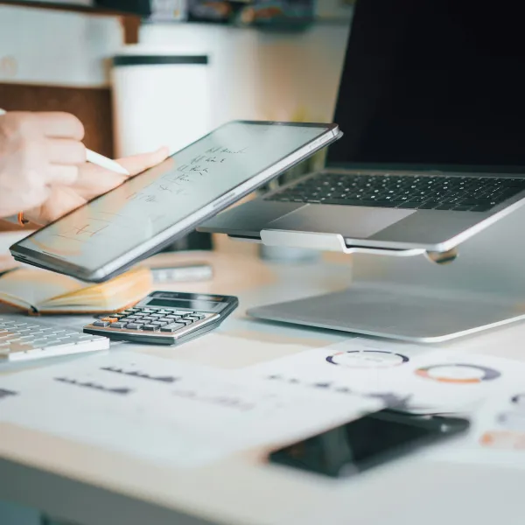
What distance separates the tablet near [171, 199] from the black calculator near [166, 318]? Give it in m. A rough figure will do.
Answer:
Looks like 0.11 metres.
Could you check which is nearer to the camera, the black smartphone near [367, 443] or the black calculator near [166, 318]?
Answer:
I'd say the black smartphone.
Which would measure longer end to end, the black smartphone near [367, 443] or the tablet?
Answer:
bigger is the tablet
How far is the tablet from where the picture was taken? Give it in m. A rough figure will do.
Answer:
The tablet sits about 1.13 metres away.
